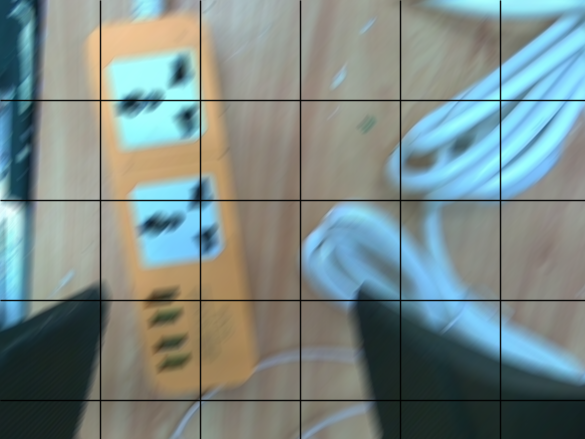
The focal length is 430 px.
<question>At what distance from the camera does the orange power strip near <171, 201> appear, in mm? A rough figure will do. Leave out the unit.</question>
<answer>179</answer>
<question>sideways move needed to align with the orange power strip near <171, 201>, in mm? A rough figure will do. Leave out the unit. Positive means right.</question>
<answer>-25</answer>
